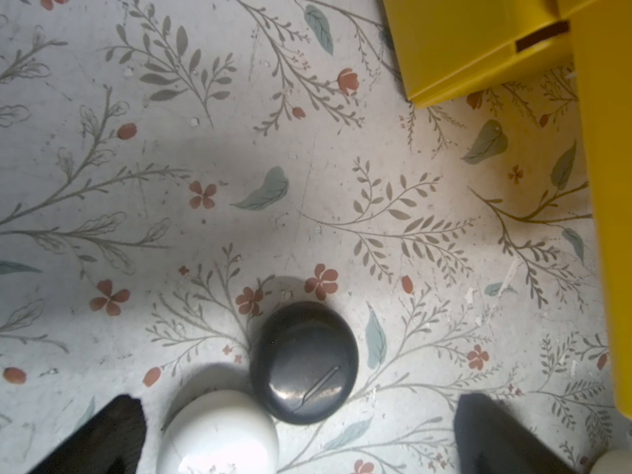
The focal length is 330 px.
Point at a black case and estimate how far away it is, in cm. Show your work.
Position in the image: (305, 362)
Endpoints: (255, 339), (353, 388)
Span in pixels = √((353 − 255)² + (388 − 339)²) = 110 px
Actual span ≈ 4.7 cm
Depth = focal length × actual span ÷ span in pixels = 330 × 4.7 ÷ 110 = 14.1 cm
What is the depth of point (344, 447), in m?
0.166
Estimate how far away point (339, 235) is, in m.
0.164
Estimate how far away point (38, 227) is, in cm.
12.9
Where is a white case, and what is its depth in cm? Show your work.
Position in the image: (216, 455)
Endpoints: (159, 454), (278, 454)
Span in pixels = 278 − 159 = 119 px
Actual span ≈ 4.7 cm
Depth = focal length × actual span ÷ span in pixels = 330 × 4.7 ÷ 119 = 13.0 cm
